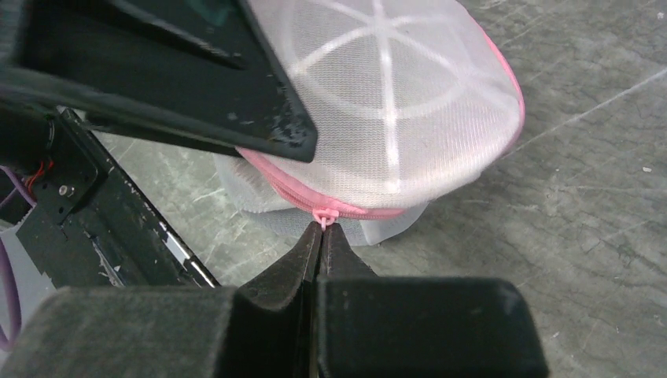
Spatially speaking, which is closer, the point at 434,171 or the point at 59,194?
the point at 434,171

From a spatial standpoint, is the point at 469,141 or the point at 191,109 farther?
the point at 469,141

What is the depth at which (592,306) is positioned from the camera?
199 mm

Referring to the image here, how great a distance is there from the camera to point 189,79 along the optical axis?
9.3 cm

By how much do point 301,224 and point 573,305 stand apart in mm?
185

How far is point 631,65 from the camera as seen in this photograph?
0.223m

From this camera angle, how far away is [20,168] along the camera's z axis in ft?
1.128

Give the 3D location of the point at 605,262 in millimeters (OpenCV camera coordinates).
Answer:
(160, 45, 203)

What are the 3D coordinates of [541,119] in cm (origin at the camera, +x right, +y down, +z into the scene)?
(13.8, -4.7, 23.2)

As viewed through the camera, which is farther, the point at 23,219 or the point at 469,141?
the point at 23,219

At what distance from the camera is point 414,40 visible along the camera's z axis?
147 mm

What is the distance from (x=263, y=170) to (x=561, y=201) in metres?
0.191

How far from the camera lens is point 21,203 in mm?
364

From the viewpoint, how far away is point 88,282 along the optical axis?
30.8cm

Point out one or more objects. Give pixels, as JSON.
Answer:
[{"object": "white mesh dome-shaped laundry bag", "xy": [394, 110]}]

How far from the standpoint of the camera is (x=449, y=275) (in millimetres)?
227

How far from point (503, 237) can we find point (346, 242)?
0.498 ft

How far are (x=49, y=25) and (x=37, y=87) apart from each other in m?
0.015
